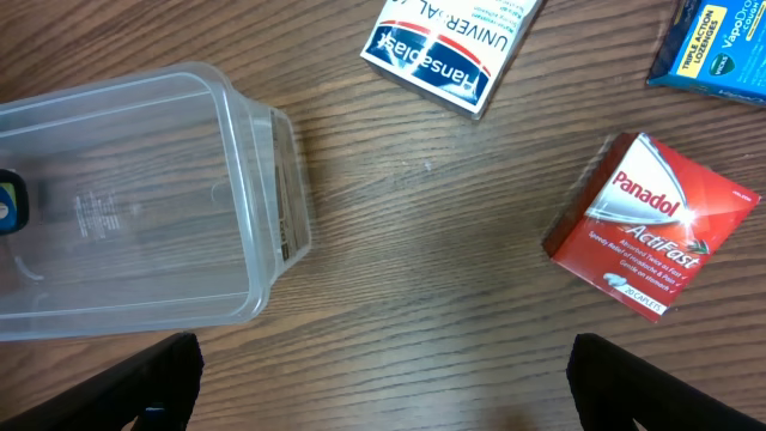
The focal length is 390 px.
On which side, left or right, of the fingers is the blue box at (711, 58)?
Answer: Right.
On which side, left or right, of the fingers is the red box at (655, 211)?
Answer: Right.
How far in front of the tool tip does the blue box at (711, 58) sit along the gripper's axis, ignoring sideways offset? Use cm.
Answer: 14.6 cm.
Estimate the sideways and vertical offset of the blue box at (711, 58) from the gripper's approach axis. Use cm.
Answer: Right 17.2 cm; up 6.2 cm.
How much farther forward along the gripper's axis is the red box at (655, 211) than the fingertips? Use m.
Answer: 0.125 m.
